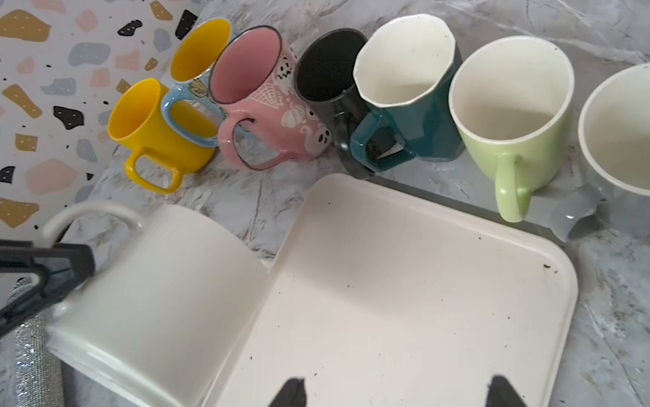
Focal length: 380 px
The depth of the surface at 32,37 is 25.3in.
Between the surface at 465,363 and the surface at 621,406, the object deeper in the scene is the surface at 465,363.
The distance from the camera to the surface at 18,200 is 26.8in.
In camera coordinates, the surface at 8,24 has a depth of 24.5in.
